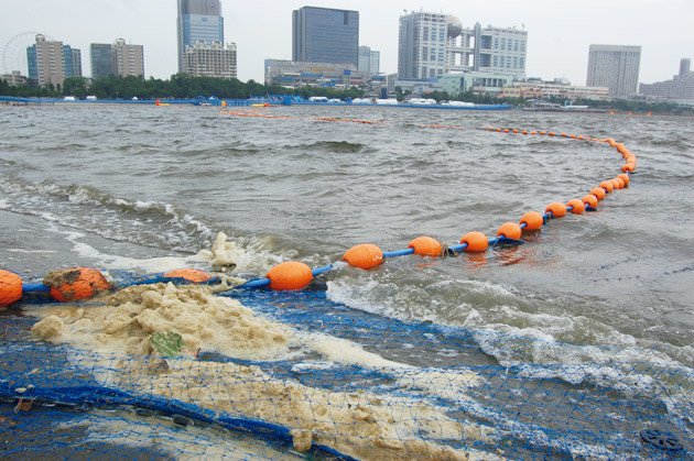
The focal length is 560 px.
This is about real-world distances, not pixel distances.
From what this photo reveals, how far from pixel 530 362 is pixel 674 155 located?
21109 mm

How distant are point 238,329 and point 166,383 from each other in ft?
2.75

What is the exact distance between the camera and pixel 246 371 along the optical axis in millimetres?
3307

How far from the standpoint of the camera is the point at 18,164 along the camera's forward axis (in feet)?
46.1

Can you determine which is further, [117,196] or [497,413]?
[117,196]

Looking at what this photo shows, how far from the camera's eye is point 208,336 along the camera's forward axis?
380 centimetres

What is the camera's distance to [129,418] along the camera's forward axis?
286cm

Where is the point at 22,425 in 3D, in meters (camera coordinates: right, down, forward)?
(-1.62, 0.97, 2.79)

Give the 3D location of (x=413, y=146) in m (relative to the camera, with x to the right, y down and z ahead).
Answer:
(2.53, -3.18, 21.25)

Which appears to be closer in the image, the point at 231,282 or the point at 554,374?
the point at 554,374

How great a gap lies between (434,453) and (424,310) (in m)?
2.14

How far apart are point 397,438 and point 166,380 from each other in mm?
1338

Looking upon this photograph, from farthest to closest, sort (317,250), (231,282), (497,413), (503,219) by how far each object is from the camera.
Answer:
(503,219)
(317,250)
(231,282)
(497,413)

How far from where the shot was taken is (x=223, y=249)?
634 cm

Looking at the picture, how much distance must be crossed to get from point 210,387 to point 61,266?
353 cm

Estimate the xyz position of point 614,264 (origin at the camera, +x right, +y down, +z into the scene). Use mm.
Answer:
(3031, 387, 6355)

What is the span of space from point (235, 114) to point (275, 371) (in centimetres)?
4882

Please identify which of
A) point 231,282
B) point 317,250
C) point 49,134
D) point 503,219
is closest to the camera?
point 231,282

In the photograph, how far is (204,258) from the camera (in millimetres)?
6246

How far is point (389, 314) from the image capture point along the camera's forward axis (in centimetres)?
466

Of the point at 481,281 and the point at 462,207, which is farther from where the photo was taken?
the point at 462,207

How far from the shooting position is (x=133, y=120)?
3834cm

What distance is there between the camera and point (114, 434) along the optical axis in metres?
2.76
